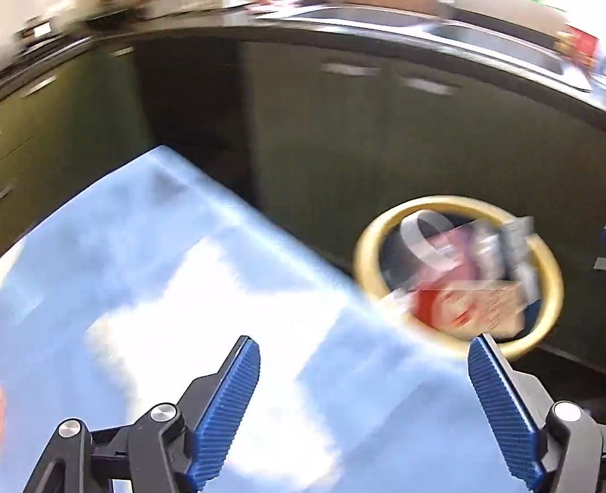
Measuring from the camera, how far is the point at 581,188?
20.66 inches

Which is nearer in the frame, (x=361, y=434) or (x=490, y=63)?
(x=361, y=434)

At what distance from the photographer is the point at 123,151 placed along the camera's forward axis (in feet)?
4.955

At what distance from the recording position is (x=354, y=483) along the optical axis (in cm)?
17.6

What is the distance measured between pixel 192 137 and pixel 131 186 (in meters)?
0.862

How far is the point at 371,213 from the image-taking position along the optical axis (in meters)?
0.915

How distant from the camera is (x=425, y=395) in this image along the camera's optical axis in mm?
211

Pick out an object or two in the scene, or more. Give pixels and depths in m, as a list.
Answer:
- sink [477,32]: 0.765 m
- blue star-patterned tablecloth [180,278]: 0.296 m
- bin [369,272]: 0.353 m

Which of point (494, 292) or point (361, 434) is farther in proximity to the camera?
point (494, 292)

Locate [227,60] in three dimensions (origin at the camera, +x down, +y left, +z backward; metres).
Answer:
(-0.498, 0.219, -0.840)

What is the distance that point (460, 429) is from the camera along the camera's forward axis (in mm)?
192

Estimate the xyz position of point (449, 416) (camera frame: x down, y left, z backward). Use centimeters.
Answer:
(11.4, -9.4, -19.9)

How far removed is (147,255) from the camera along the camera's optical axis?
1.036 ft

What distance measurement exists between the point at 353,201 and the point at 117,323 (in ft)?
2.448

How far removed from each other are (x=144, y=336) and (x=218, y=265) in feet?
0.299

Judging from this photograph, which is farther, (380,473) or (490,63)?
(490,63)

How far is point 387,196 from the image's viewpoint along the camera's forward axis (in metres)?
0.848

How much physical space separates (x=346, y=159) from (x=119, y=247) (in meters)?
0.639
